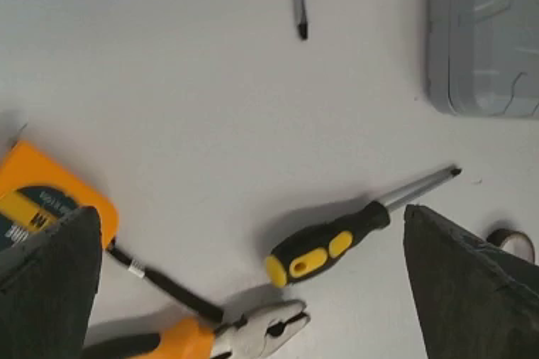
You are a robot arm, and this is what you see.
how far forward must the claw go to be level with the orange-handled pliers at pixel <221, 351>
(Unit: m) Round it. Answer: Still 0.02 m.
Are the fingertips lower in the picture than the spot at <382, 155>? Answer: Yes.
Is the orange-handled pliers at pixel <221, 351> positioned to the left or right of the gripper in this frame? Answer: My answer: left.
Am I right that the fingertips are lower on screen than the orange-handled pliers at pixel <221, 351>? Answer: No.
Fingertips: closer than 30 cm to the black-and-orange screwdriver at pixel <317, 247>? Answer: yes
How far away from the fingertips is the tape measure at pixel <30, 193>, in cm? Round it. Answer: roughly 13 cm
